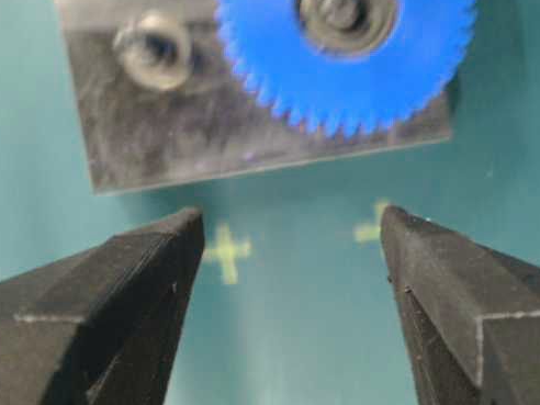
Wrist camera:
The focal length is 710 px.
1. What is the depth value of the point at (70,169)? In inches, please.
12.6 inches
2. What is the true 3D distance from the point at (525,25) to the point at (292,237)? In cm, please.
13.3 centimetres
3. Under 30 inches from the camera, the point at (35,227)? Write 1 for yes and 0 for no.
1
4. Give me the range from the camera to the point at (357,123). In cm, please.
23.1 centimetres
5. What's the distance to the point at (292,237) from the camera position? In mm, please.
312 millimetres
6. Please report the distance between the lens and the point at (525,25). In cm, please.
29.4 centimetres
